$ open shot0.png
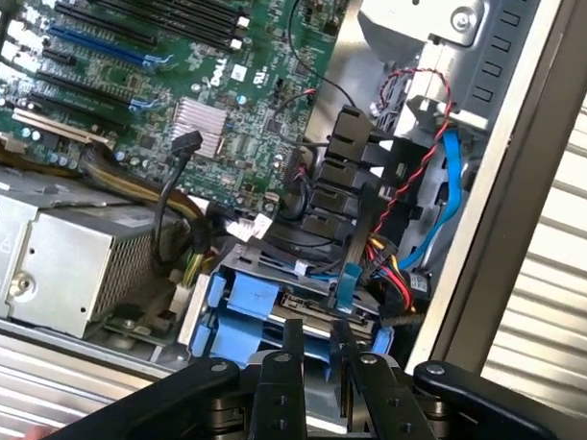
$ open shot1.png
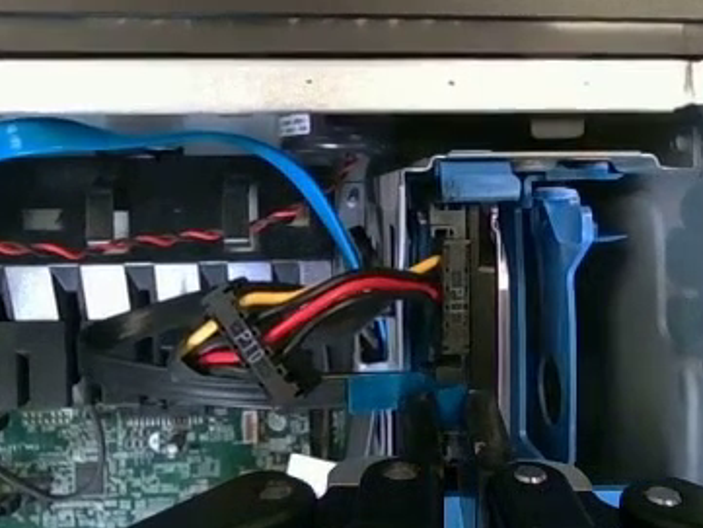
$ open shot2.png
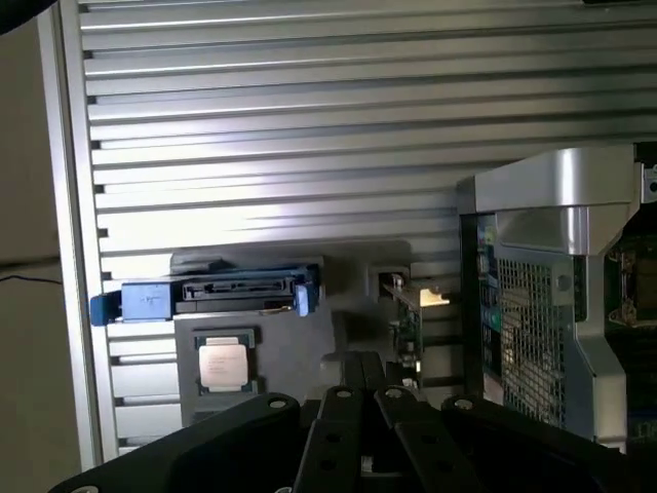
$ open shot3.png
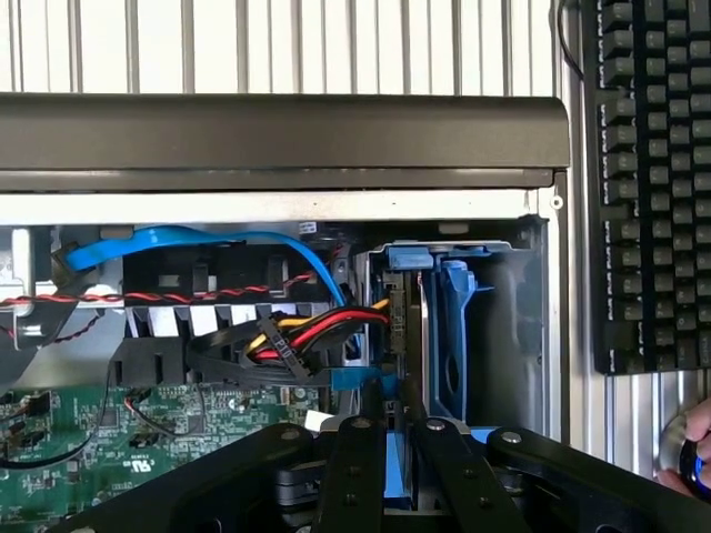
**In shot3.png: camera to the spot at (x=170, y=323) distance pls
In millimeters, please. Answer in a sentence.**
Seen from the camera, the spot at (x=170, y=323) lies at a depth of 226 mm.

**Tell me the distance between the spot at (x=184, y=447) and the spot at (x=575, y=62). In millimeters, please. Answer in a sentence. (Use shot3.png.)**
The real-world distance between the spot at (x=184, y=447) and the spot at (x=575, y=62) is approximately 411 mm.

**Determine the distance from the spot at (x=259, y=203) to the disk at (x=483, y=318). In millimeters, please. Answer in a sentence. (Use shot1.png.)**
The spot at (x=259, y=203) and the disk at (x=483, y=318) are 76 mm apart.

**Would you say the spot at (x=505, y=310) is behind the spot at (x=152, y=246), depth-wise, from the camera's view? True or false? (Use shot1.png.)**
false

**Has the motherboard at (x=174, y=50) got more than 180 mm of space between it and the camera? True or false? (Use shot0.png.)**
true

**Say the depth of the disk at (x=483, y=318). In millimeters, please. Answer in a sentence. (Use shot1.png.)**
The distance from the camera to the disk at (x=483, y=318) is 174 mm.

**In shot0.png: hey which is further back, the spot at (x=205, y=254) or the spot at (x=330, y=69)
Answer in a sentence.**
Given the spot at (x=205, y=254) and the spot at (x=330, y=69), the farther one from the lens is the spot at (x=330, y=69).

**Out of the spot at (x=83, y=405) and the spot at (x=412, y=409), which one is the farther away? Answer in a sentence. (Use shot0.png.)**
Comparing the spot at (x=412, y=409) and the spot at (x=83, y=405), the more distant object is the spot at (x=83, y=405).

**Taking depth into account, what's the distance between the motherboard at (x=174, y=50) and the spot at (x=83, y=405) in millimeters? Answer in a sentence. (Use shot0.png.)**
The real-world distance between the motherboard at (x=174, y=50) and the spot at (x=83, y=405) is approximately 368 mm.

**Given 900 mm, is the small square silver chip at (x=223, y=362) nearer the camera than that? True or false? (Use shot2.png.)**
true

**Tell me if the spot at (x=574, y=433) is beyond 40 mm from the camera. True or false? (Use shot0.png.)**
true

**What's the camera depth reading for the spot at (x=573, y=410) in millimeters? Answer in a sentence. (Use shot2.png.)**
Relative to the camera, the spot at (x=573, y=410) sits at a depth of 228 mm.

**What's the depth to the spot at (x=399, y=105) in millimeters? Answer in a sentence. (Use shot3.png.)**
Looking through the camera, the spot at (x=399, y=105) is about 161 mm away.

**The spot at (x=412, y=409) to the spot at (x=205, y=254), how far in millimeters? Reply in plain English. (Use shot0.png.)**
Straight-line distance, the spot at (x=412, y=409) to the spot at (x=205, y=254): 237 mm.

